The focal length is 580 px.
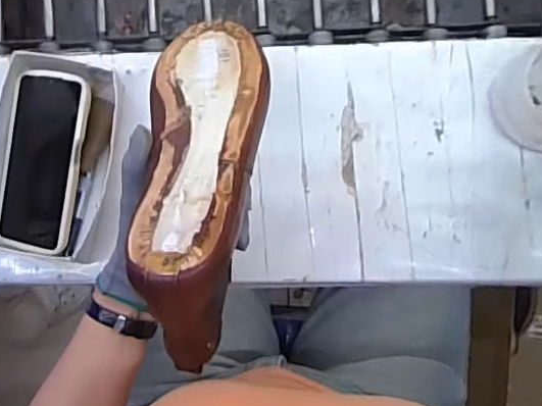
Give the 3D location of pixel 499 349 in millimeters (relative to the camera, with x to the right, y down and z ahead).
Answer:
(363, 238, 994)

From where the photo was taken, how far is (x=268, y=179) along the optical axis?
0.578m

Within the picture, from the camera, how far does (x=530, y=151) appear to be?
23.27 inches

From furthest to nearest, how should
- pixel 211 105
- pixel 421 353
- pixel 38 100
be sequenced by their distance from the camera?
pixel 421 353, pixel 38 100, pixel 211 105

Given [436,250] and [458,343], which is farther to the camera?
[458,343]

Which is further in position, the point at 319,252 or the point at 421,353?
the point at 421,353

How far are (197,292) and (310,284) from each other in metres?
0.248

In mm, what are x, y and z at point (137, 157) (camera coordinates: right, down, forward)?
(-89, -30, 378)

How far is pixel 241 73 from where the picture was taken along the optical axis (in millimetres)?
394

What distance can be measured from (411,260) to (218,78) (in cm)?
28.4

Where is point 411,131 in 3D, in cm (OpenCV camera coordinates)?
(13.3, -6.9, 59.1)

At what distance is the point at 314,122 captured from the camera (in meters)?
0.587

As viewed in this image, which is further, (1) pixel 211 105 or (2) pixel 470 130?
(2) pixel 470 130

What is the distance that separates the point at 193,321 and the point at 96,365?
11.3 centimetres

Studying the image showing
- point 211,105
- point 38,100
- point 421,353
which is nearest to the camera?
point 211,105

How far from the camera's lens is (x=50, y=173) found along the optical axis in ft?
1.885

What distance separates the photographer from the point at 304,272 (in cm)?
56.9

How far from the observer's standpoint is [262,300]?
26.81 inches

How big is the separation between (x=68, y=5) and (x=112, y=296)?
52.8 cm

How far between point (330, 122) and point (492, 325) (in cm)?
57.7

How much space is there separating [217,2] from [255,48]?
1.406 ft

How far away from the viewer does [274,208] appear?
57.5cm

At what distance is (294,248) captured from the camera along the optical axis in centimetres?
57.2
